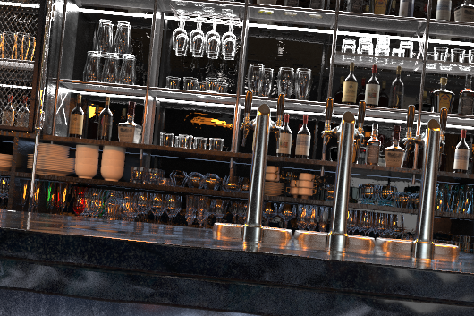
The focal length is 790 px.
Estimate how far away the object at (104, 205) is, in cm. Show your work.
Endpoints: (105, 189), (101, 217)
Physical span ≈ 17.9 cm
Span in pixels = √((105 − 101)² + (217 − 189)²) = 28 px
Distance from the camera = focal length × physical span ÷ span in pixels = 790 × 17.9 ÷ 28 = 505.0 cm
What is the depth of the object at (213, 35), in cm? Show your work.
Endpoints: (214, 17), (212, 58)
Physical span ≈ 26.1 cm
Span in pixels = √((214 − 212)² + (58 − 17)²) = 41 px
Distance from the camera = focal length × physical span ÷ span in pixels = 790 × 26.1 ÷ 41 = 502.9 cm
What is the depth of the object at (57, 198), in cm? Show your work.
Endpoints: (57, 184), (56, 211)
Physical span ≈ 16.9 cm
Span in pixels = √((57 − 56)² + (211 − 184)²) = 27 px
Distance from the camera = focal length × physical span ÷ span in pixels = 790 × 16.9 ÷ 27 = 494.5 cm
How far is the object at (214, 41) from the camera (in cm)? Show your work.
Endpoints: (214, 18), (212, 59)
Physical span ≈ 26.4 cm
Span in pixels = √((214 − 212)² + (59 − 18)²) = 41 px
Distance from the camera = focal length × physical span ÷ span in pixels = 790 × 26.4 ÷ 41 = 508.7 cm
